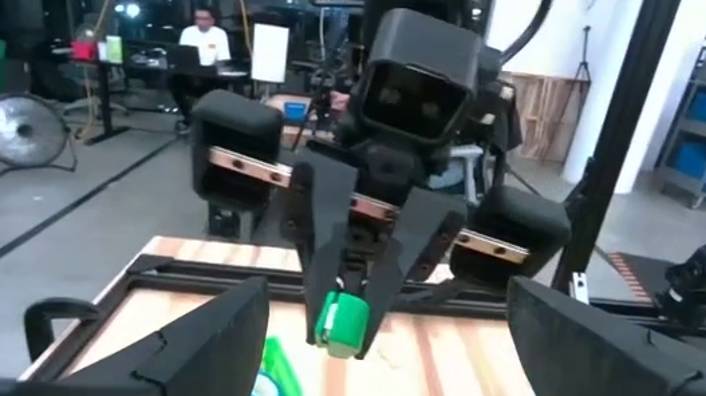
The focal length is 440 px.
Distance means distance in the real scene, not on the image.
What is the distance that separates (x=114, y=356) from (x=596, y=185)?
71.7cm

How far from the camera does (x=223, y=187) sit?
0.23 m

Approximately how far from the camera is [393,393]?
21.97 inches

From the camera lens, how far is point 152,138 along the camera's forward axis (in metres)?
4.68

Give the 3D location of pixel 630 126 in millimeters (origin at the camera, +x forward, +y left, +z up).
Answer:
(621, -396, 102)

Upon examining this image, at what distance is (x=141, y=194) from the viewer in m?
3.27

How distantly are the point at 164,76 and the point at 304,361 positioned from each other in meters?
4.26

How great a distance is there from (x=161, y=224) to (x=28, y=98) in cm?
154.1

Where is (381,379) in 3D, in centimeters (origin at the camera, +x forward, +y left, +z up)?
(58.2, -3.8, -24.9)

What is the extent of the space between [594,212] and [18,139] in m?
3.90

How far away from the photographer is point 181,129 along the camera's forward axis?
194.79 inches

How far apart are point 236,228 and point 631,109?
7.565 ft

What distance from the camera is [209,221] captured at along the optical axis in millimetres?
2691

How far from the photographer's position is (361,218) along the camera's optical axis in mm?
235

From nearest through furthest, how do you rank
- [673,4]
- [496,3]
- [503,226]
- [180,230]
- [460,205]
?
[460,205]
[503,226]
[673,4]
[180,230]
[496,3]

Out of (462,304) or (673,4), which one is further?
(462,304)

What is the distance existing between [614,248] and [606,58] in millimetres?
2383

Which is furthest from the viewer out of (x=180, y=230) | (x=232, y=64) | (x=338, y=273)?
(x=232, y=64)

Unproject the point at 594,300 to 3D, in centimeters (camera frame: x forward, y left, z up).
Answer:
(80.2, -45.2, -19.2)

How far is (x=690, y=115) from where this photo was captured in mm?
4490

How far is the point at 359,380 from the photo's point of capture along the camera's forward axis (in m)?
0.57

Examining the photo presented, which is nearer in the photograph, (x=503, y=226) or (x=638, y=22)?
(x=503, y=226)
